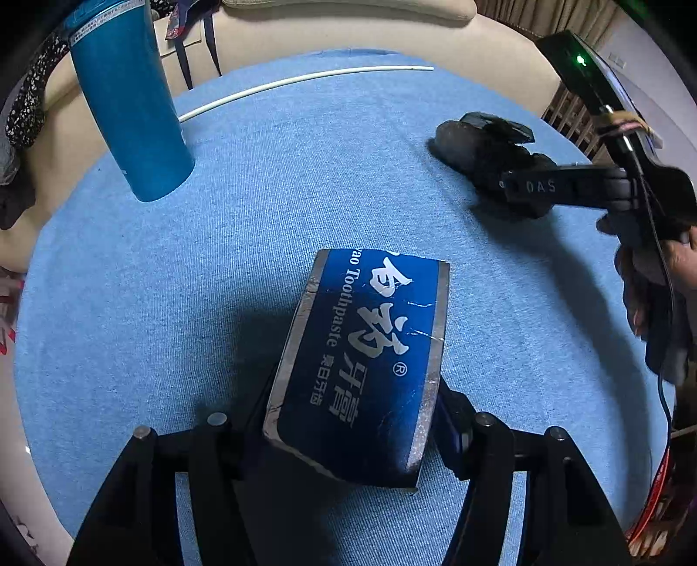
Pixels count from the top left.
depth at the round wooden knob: Not visible.
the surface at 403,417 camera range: 7.7 cm.
